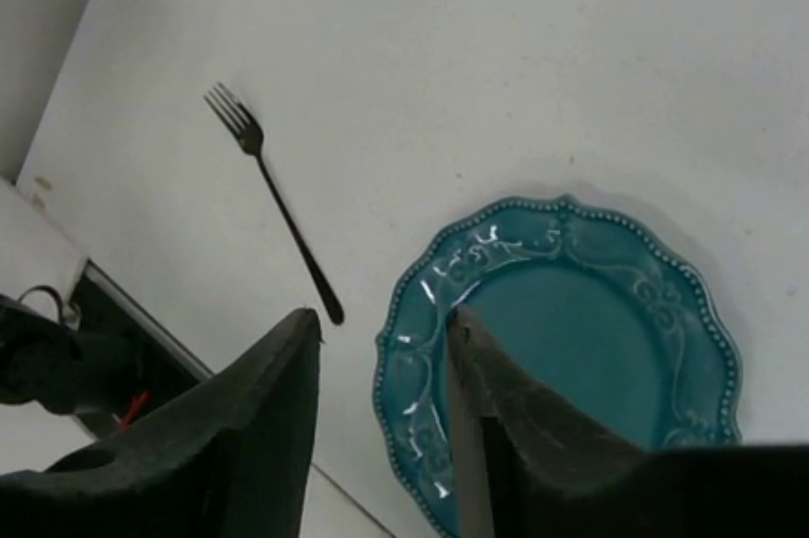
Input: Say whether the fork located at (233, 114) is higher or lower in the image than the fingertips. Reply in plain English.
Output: In the image, the fork located at (233, 114) appears higher than the fingertips.
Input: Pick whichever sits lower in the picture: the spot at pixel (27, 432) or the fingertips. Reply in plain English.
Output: In the picture, the spot at pixel (27, 432) appears lower than the fingertips.
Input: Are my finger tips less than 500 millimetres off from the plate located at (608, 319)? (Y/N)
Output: Y.
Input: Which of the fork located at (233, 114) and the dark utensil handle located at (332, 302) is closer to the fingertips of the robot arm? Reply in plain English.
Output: The dark utensil handle is closer.
